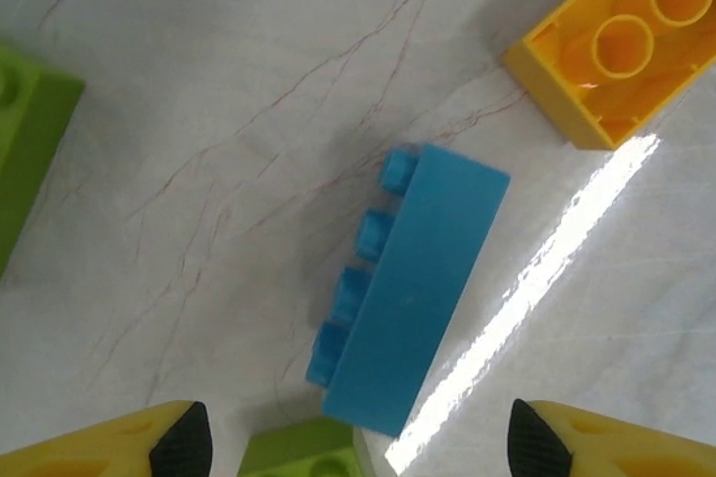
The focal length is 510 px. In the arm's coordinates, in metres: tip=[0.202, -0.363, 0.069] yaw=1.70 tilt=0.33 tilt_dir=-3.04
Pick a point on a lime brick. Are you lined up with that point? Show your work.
Lime brick: at (306, 475)
Where the gripper would land: (358, 385)
Error right in the picture ≈ -0.013 m
Error up in the picture ≈ -0.030 m
Picture right, in the arm's axes = (cos(yaw), sin(yaw)) = (cos(1.70), sin(1.70)) = (-0.129, 0.992)
Picture up, in the arm's axes = (-sin(yaw), cos(yaw)) = (-0.992, -0.129)
Move = error right × picture right + error up × picture up = -0.013 × (-0.129, 0.992) + (-0.030) × (-0.992, -0.129) = (0.031, -0.009) m
Target = tip + move = (0.202, -0.363) + (0.031, -0.009) = (0.233, -0.372) m
Length of the move = √(0.031² + (-0.009)²) = 0.032 m
Lined up (within 0.02 m)? 0.032 ≥ 0.02, so no
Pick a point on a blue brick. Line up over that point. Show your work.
Blue brick: at (376, 344)
Where the gripper would land: (358, 385)
Error right in the picture ≈ 0.004 m
Error up in the picture ≈ 0.010 m
Picture right, in the arm's axes = (cos(yaw), sin(yaw)) = (cos(1.70), sin(1.70)) = (-0.129, 0.992)
Picture up, in the arm's axes = (-sin(yaw), cos(yaw)) = (-0.992, -0.129)
Move = error right × picture right + error up × picture up = 0.004 × (-0.129, 0.992) + 0.010 × (-0.992, -0.129) = (-0.010, 0.003) m
Target = tip + move = (0.202, -0.363) + (-0.010, 0.003) = (0.192, -0.360) m
Length of the move = √((-0.010)² + 0.003²) = 0.010 m
Lined up before moving (within 0.02 m)? 0.010 < 0.02, so yes
